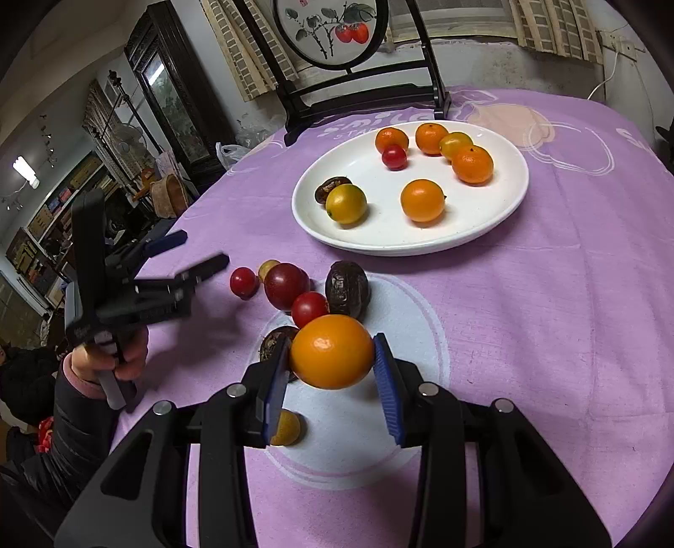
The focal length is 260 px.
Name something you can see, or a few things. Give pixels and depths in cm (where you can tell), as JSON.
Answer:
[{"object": "small yellow fruit", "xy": [289, 427], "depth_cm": 13.9}, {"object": "dark red plum", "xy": [286, 286], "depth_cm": 20.3}, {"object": "round painted screen", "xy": [332, 30]}, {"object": "white plate", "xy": [497, 219], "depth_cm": 15.3}]

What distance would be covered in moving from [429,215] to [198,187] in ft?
6.651

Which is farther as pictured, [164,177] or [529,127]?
[164,177]

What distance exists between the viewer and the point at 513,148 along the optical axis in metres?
0.199

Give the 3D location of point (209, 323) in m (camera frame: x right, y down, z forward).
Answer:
(-0.132, 0.051, 0.250)

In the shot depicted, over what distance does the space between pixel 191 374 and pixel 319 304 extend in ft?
0.503

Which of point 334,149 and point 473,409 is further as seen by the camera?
point 334,149

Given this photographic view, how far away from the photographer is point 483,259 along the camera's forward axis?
18.0 centimetres

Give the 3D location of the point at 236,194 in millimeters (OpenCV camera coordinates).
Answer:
(-175, -145, 428)

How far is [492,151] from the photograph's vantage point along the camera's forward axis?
23.0cm

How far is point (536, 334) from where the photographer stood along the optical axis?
127 millimetres

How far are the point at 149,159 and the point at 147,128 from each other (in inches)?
13.78

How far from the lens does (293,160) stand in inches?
17.02

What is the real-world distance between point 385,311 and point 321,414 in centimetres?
8.7

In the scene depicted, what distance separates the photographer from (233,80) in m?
1.125

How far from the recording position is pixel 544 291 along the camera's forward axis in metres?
0.141

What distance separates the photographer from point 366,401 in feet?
0.495

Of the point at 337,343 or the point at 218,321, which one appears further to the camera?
the point at 218,321
